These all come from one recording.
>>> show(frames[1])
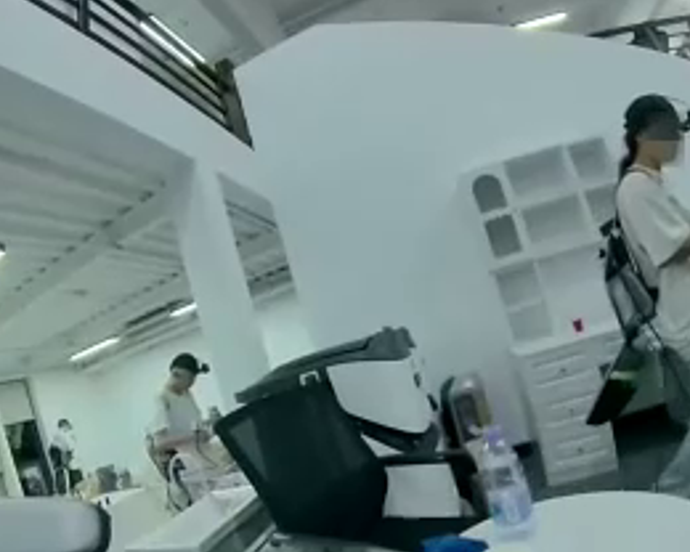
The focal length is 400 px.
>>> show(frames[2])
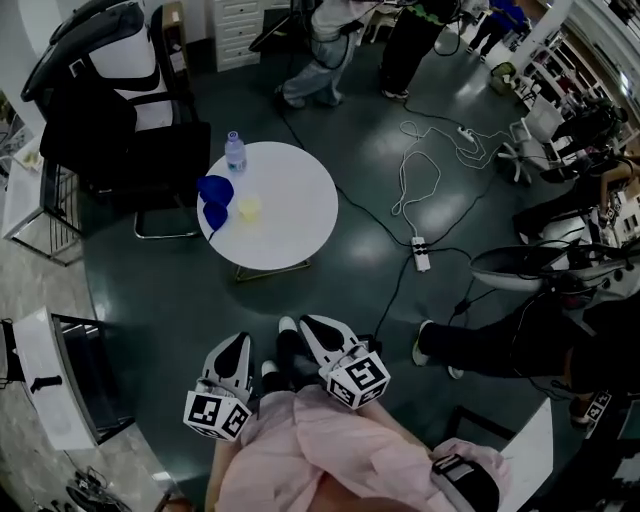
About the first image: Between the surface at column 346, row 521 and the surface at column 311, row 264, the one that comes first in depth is the surface at column 346, row 521.
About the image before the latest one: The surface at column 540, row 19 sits 6.22 metres from the camera.
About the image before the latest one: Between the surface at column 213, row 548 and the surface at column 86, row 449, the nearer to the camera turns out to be the surface at column 213, row 548.
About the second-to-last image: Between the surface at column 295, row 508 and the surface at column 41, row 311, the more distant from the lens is the surface at column 41, row 311.
